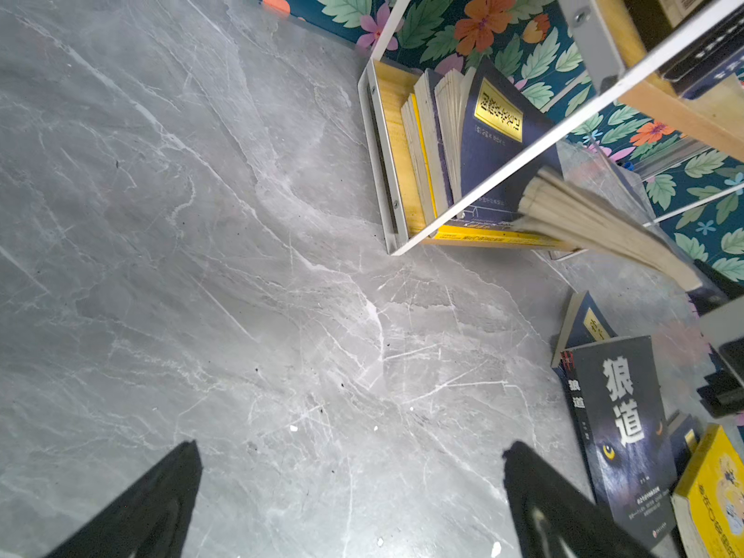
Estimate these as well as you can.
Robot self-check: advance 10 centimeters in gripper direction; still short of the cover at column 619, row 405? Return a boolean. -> true
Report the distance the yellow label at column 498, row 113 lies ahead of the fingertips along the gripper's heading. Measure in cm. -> 29 centimeters more.
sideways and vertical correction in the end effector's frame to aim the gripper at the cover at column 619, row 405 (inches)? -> Shift 13 inches right and 8 inches down.
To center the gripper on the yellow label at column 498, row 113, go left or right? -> The answer is right.
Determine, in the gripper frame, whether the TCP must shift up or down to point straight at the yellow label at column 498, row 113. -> It's up.
